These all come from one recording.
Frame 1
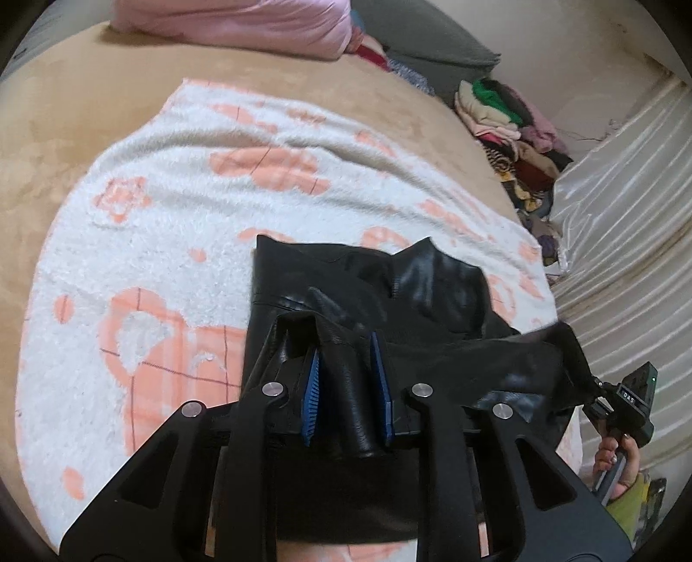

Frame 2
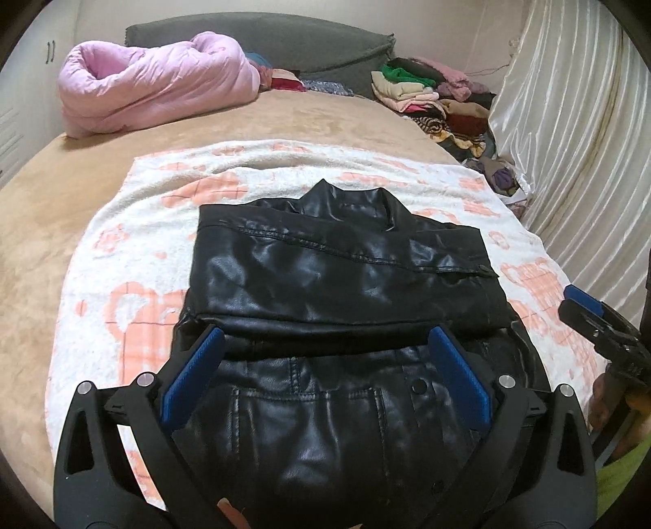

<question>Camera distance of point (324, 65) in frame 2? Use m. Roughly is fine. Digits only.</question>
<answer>1.48</answer>
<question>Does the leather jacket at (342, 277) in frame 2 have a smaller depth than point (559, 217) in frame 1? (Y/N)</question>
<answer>Y</answer>
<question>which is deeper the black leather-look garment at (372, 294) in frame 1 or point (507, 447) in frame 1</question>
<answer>black leather-look garment at (372, 294) in frame 1</answer>
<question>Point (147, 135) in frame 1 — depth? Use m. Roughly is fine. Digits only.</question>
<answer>0.21</answer>
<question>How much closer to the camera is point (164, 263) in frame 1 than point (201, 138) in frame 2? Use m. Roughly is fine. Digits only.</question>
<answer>0.38</answer>
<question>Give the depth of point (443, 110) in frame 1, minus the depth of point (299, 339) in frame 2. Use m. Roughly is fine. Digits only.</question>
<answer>1.05</answer>
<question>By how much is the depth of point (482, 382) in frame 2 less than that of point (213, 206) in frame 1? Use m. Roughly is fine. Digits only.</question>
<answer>0.17</answer>
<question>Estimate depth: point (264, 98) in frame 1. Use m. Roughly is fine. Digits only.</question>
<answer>0.37</answer>
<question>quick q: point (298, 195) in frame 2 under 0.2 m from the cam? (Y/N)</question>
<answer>N</answer>
